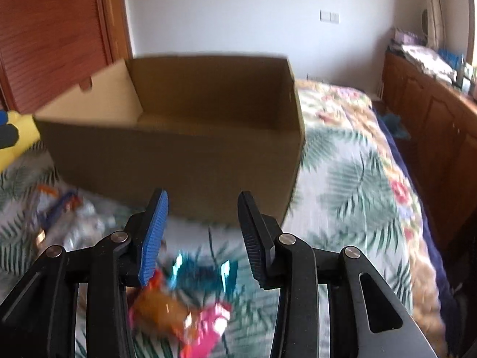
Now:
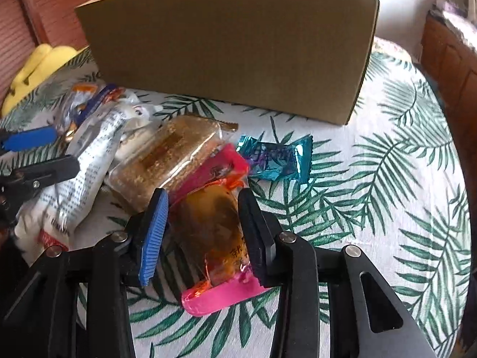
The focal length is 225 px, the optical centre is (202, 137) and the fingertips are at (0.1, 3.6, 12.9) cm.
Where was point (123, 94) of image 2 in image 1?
[81, 203]
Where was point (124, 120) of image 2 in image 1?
[83, 238]
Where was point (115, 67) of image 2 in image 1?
[72, 174]
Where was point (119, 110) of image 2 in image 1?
[78, 226]
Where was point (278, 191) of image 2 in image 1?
[211, 300]
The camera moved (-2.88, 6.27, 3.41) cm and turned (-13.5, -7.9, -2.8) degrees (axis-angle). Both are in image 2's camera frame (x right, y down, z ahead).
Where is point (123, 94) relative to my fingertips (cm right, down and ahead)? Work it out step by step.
Match in image 1: (81, 203)
Lens distortion: too large to triangulate
Depth ≈ 23.5 cm
Right of the camera ≈ -8.7 cm
Down from the camera ≈ -4.7 cm
From the fingertips = (right, down, depth) − fingertips = (-8.7, -4.7, 23.5) − (0.1, 3.6, 12.9) = (-8.8, -8.3, 10.6) cm
Is that point where the fingertips would close? no
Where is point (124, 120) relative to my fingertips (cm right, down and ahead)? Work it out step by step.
Match in image 1: (83, 238)
Lens distortion: too large to triangulate
Depth ≈ 19.3 cm
Right of the camera ≈ -7.0 cm
Down from the camera ≈ -1.5 cm
From the fingertips = (right, down, depth) − fingertips = (-7.0, -1.5, 19.3) − (0.1, 3.6, 12.9) = (-7.1, -5.1, 6.4) cm
Is that point where the fingertips would close? no
